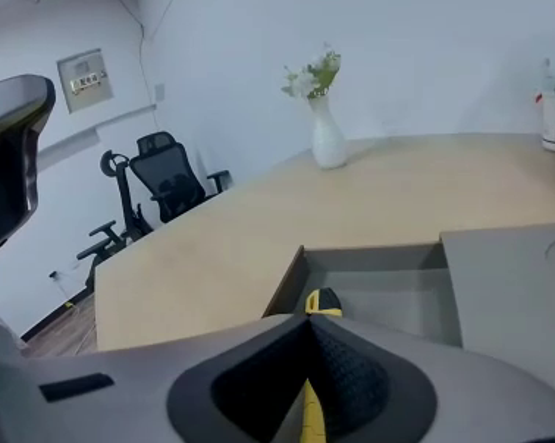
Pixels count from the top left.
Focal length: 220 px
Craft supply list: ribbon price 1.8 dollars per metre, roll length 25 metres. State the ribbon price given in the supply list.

The ribbon price is 1.8 dollars per metre.

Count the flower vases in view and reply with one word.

One

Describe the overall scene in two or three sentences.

A light wooden table stands in a white-walled room, with a vase of flowers and a grey, open-topped compartment on it. The dark jaws of a gripper are in the foreground, near a yellow and black object in the compartment. Black office furniture with armrests is visible in the background on the left.

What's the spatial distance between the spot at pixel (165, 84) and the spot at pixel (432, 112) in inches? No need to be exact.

95 in

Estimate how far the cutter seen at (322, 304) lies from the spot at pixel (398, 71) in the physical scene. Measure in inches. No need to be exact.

33 in

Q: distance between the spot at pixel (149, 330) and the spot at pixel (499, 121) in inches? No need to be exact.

39 in

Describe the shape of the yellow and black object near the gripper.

It is long and narrow with a rounded end.

